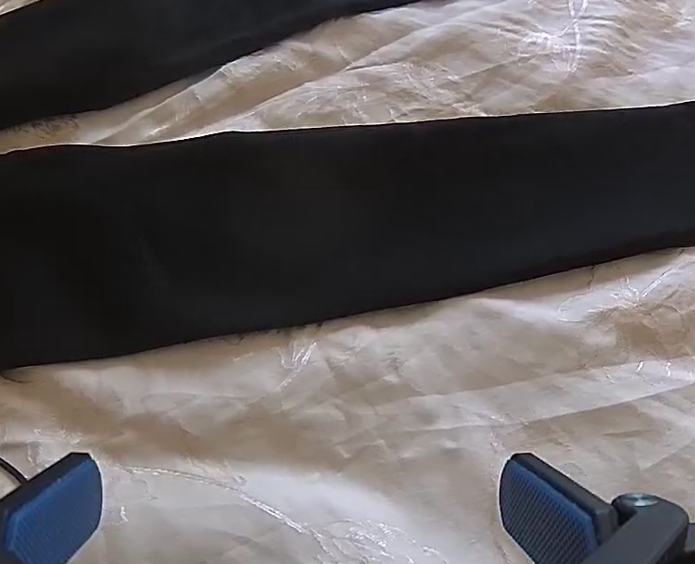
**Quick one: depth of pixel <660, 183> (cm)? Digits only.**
37.0

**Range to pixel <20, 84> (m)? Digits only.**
0.433

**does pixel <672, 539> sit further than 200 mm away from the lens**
no

